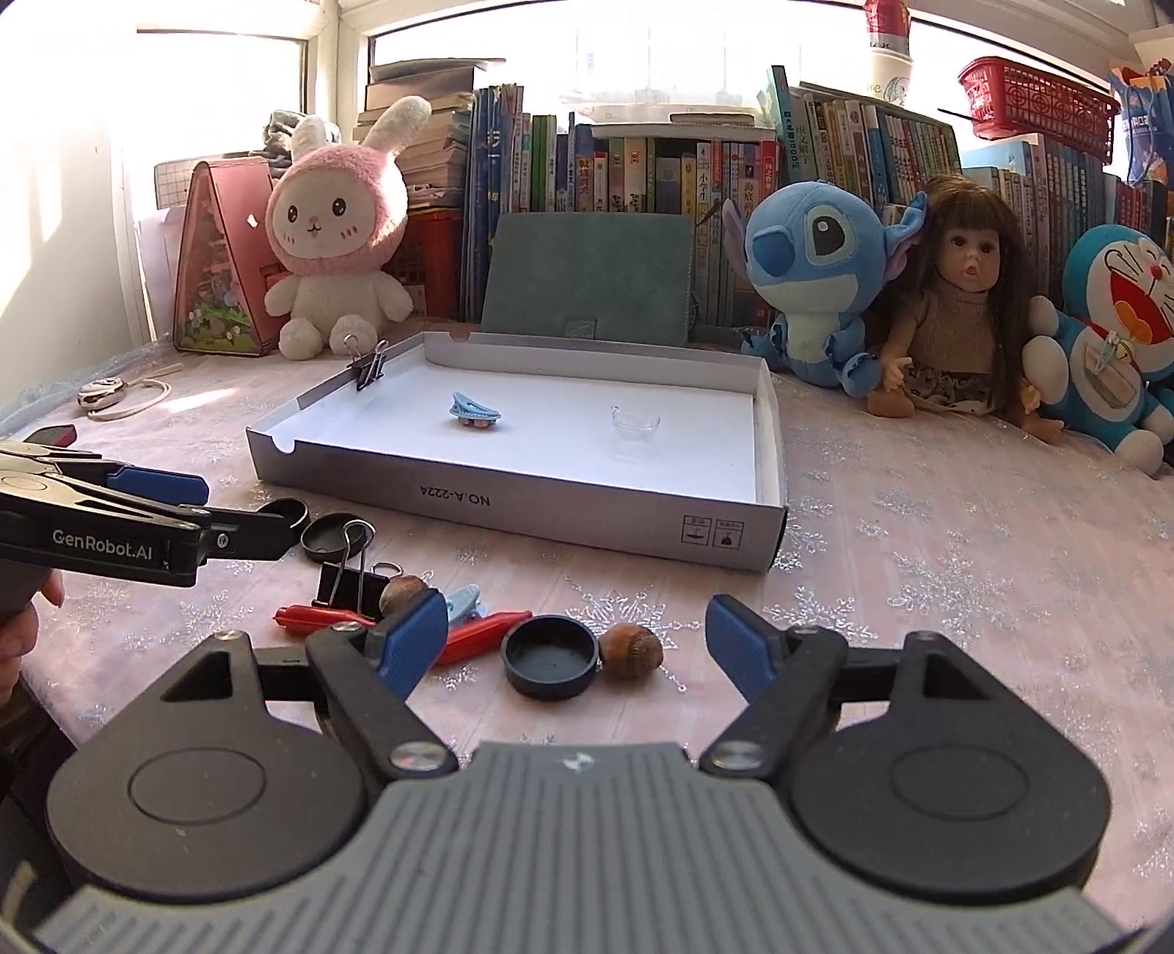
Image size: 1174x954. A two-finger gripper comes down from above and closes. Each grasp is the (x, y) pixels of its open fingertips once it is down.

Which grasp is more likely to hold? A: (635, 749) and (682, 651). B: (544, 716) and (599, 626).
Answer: B

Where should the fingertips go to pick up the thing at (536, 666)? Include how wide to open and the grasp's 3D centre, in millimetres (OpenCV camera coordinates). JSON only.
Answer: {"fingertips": [[547, 729], [602, 619]], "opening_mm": 55, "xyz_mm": [-1, 71, 184]}

